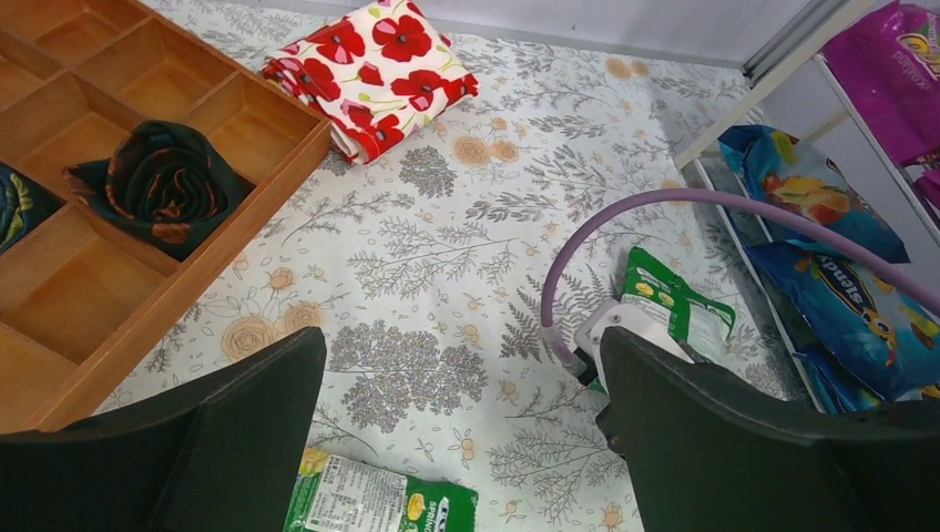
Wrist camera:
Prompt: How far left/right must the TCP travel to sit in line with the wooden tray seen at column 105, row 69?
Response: Left 11.6 inches.

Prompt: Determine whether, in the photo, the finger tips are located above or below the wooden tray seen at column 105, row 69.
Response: Below.

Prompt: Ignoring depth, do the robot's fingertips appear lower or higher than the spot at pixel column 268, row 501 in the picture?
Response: Higher.

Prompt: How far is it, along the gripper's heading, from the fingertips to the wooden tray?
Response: 11.4 inches.

